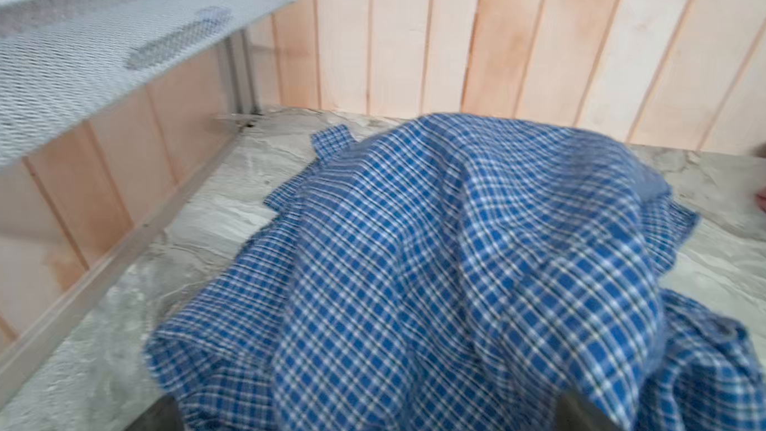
Does the hand's line of travel pass the cloth at (x=452, y=272) at a distance of 1.9 inches or less?
a) Yes
b) No
a

The cloth at (x=452, y=272): how far in front of the fingers, along the direction the hand points?
a) 1.3 inches
b) 2.2 inches
c) 0.8 inches
b

